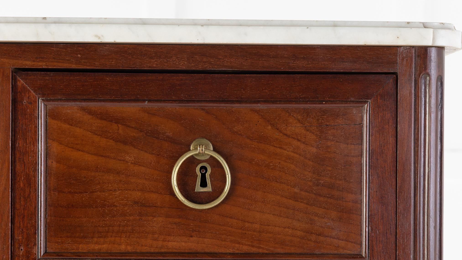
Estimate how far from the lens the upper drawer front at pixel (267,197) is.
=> Around 29.7 inches.
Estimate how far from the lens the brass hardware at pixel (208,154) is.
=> Around 29.4 inches.
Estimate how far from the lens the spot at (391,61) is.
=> Around 29.7 inches.
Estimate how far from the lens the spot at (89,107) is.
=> Around 29.4 inches.
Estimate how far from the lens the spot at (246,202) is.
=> Around 29.8 inches.
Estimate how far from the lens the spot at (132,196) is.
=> Around 29.5 inches.
